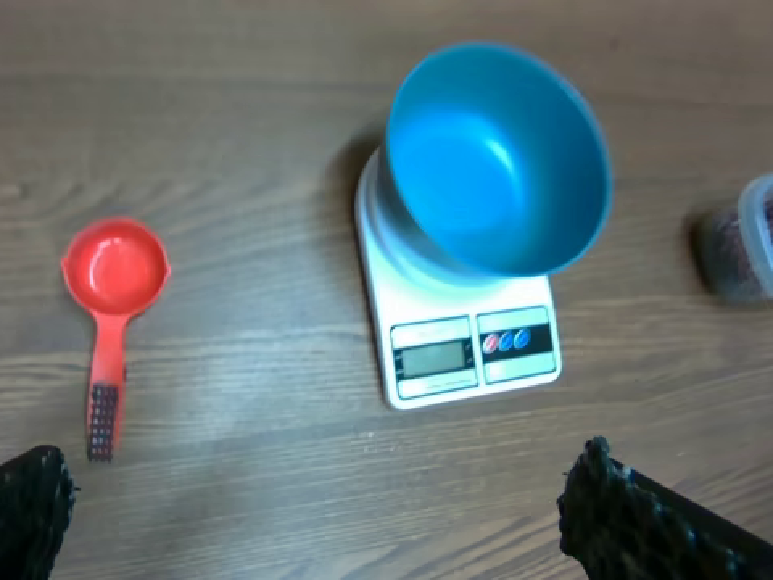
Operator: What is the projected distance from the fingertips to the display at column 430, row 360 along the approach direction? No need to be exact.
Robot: Around 26cm forward.
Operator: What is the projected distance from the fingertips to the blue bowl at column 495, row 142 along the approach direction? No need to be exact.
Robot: Around 36cm forward.
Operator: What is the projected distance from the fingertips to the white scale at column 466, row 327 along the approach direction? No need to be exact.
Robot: Around 28cm forward.
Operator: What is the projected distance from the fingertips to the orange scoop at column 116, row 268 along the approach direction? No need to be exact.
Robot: Around 25cm forward.
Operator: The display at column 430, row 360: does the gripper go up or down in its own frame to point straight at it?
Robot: It's down.
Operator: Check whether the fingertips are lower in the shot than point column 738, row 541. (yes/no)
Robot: No.
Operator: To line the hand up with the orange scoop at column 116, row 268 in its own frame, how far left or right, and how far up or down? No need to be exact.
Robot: It's 14cm to the left and 7cm down.
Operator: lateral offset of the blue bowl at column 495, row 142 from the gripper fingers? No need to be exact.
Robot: From here, 13cm to the right.
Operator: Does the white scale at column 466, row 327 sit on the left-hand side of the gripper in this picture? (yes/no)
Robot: no
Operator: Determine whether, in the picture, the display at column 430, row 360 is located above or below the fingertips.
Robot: The display at column 430, row 360 appears above the fingertips in the picture.
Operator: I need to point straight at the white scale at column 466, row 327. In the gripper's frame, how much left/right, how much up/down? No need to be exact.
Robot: You'd move 11cm to the right and 13cm down.
